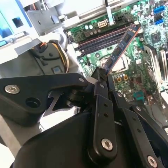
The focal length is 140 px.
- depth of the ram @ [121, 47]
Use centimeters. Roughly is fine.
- 15 centimeters
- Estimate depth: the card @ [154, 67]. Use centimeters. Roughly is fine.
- 29 centimeters
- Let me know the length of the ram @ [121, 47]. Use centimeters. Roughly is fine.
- 6 centimeters
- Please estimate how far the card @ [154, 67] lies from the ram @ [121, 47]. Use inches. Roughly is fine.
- 7 inches
